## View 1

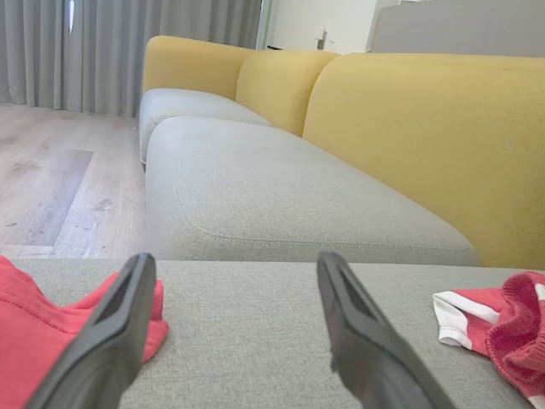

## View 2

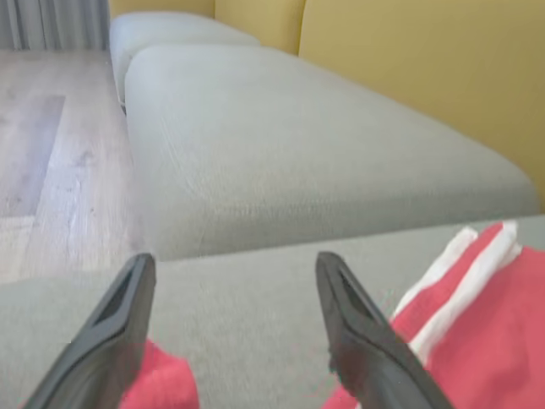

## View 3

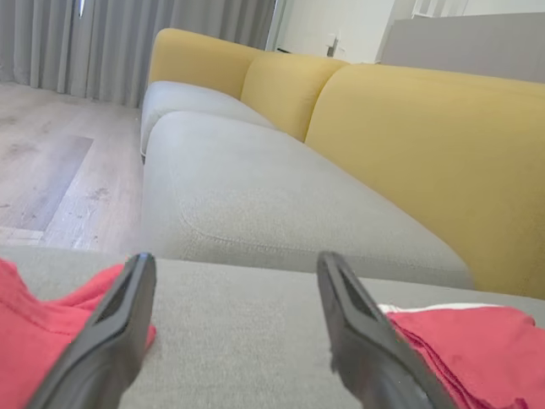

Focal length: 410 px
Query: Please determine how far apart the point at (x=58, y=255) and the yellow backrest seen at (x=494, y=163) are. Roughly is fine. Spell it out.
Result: seven hundred ninety millimetres
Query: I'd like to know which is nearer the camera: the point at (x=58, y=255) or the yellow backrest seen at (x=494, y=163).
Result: the point at (x=58, y=255)
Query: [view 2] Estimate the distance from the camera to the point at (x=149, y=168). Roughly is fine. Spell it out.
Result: six hundred eighty-four millimetres
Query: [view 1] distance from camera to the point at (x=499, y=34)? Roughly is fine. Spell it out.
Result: one thousand two hundred fifty-nine millimetres
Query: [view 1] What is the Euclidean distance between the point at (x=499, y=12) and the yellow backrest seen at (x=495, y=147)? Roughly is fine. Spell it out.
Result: six hundred fifty-eight millimetres
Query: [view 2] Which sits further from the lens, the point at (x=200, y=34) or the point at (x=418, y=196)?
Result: the point at (x=200, y=34)
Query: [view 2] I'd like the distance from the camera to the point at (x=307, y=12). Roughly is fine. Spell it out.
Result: one thousand four hundred fifty-six millimetres
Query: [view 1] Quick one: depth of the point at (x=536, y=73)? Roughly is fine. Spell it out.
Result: eight hundred eight millimetres
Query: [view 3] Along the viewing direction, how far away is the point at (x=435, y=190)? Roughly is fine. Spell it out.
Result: nine hundred fifty-eight millimetres
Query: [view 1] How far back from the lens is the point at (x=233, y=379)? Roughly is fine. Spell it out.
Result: two hundred fifty-four millimetres
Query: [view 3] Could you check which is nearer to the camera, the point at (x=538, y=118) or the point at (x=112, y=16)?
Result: the point at (x=538, y=118)
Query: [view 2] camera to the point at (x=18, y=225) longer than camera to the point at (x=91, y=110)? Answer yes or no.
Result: no
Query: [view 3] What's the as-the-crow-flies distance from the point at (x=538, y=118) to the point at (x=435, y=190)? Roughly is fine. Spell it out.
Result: two hundred forty-one millimetres
